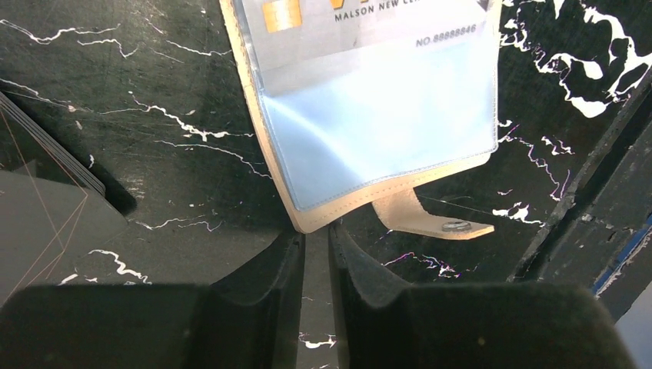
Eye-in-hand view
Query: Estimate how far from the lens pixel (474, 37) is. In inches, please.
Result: approx. 5.1 inches
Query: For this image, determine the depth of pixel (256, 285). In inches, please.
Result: approx. 3.0 inches
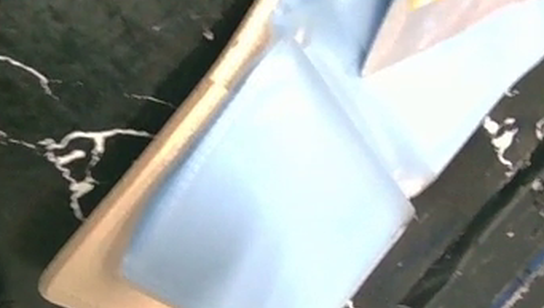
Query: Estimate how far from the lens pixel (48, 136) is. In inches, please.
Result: approx. 5.2 inches
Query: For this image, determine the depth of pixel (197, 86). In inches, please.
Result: approx. 6.0 inches
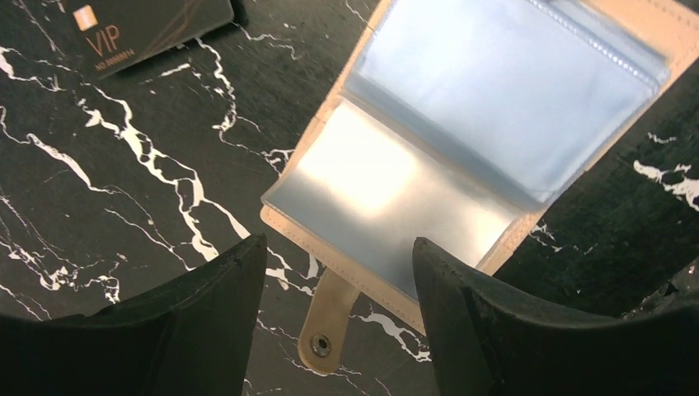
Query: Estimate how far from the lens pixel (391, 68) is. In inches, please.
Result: approx. 5.4 inches
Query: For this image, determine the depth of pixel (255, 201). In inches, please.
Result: approx. 7.3 inches
